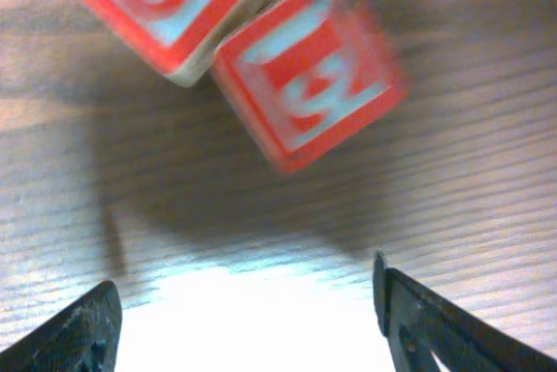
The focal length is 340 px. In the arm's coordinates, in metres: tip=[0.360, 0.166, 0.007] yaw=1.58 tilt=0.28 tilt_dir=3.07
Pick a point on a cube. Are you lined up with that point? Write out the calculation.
Cube: at (307, 75)
Where the gripper would land: (240, 283)
Gap right in the picture: about 0.013 m
Gap up in the picture: about 0.060 m
Picture right, in the arm's axes = (cos(yaw), sin(yaw)) = (cos(1.58), sin(1.58)) = (-0.009, 1.000)
Picture up, in the arm's axes = (-sin(yaw), cos(yaw)) = (-1.000, -0.009)
Move = gap right * picture right + gap up * picture up = 0.013 * (-0.009, 1.000) + 0.060 * (-1.000, -0.009) = (-0.060, 0.012) m
New position = tip + move = (0.360, 0.166) + (-0.060, 0.012) = (0.300, 0.178) m
Distance to move = sqrt((-0.060)^2 + 0.012^2) = 0.061 m
Lined up (within 0.02 m)? 0.061 >= 0.02, so no
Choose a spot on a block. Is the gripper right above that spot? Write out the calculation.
Block: at (174, 30)
Where the gripper would land: (240, 283)
Gap right in the picture: about -0.013 m
Gap up in the picture: about 0.068 m
Picture right, in the arm's axes = (cos(yaw), sin(yaw)) = (cos(1.58), sin(1.58)) = (-0.009, 1.000)
Picture up, in the arm's axes = (-sin(yaw), cos(yaw)) = (-1.000, -0.009)
Move = gap right * picture right + gap up * picture up = -0.013 * (-0.009, 1.000) + 0.068 * (-1.000, -0.009) = (-0.068, -0.014) m
New position = tip + move = (0.360, 0.166) + (-0.068, -0.014) = (0.292, 0.152) m
Distance to move = sqrt((-0.068)^2 + (-0.014)^2) = 0.069 m
Lined up (within 0.02 m)? 0.069 >= 0.02, so no
